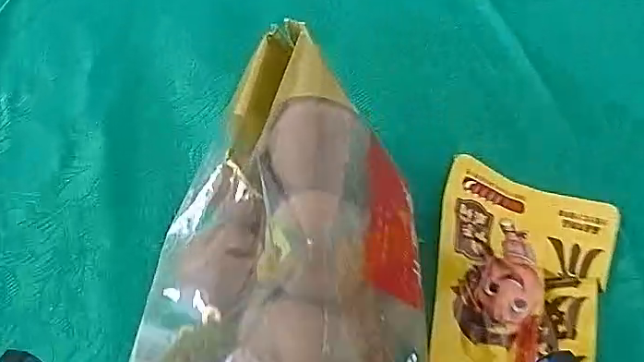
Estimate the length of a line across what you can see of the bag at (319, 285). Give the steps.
Physical size ≈ 6.6 cm
Edges: (149, 287), (422, 284)
Apparent size = √((422 − 149)² + (287 − 284)²) = 273 px
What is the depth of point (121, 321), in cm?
18.0
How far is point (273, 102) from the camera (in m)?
0.14
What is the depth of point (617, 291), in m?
0.18
